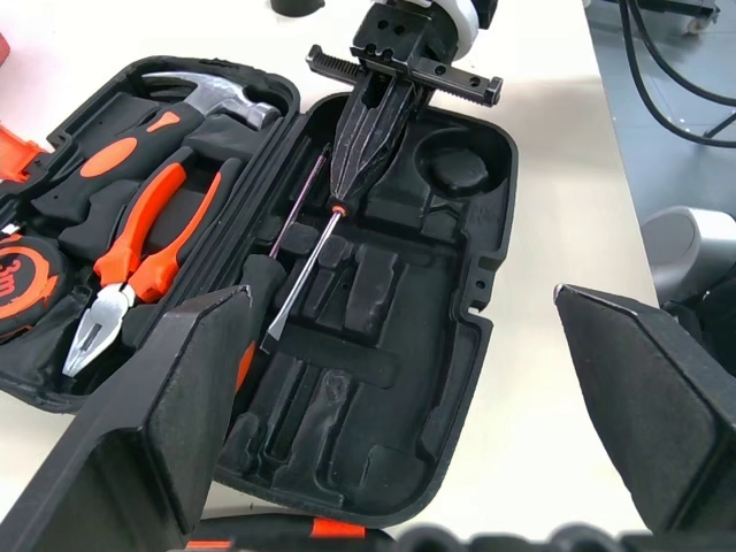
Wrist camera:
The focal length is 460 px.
Query: How far is the point at (588,40) away from the point at (694,305) (m)? Round it. Tell me briefly.
Result: That's roughly 0.24m.
Query: Looking at this photo, what's the depth of the point at (588,40) (m)? Round it. Tell me briefly.
Result: Its depth is about 0.38m.
Query: Compared with the point at (697,284), is the point at (119,184) closer to the camera? Return a boolean.
Result: True
Query: Can you tell me which is farther away, the point at (431,214) or the point at (352,299)? Tell me briefly.
Result: The point at (431,214), by depth.
